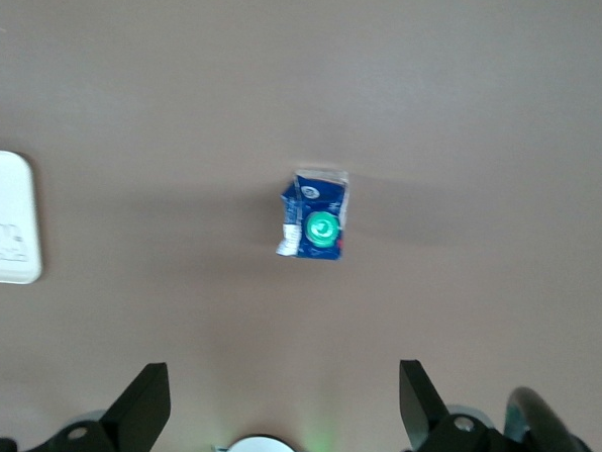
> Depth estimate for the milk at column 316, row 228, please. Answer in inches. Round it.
15 in
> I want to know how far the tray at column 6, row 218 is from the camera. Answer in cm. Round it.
64 cm
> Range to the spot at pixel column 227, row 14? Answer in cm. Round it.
55 cm
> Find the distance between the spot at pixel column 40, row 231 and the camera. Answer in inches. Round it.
26 in
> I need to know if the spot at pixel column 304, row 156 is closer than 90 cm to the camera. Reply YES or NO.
YES
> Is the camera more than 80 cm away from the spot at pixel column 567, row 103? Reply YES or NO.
NO
